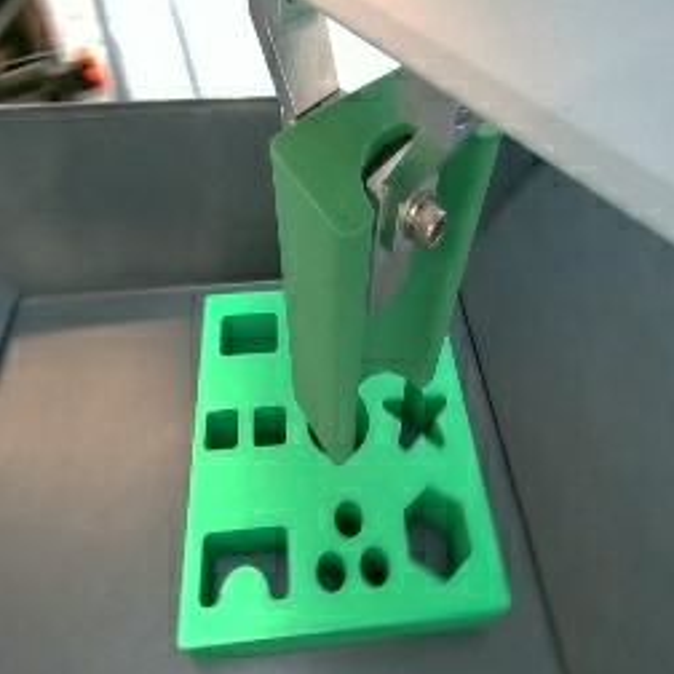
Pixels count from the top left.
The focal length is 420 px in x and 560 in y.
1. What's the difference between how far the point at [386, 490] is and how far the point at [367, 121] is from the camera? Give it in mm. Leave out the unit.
206
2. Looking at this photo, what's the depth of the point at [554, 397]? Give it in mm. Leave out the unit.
372
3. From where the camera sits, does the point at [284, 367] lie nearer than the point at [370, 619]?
No
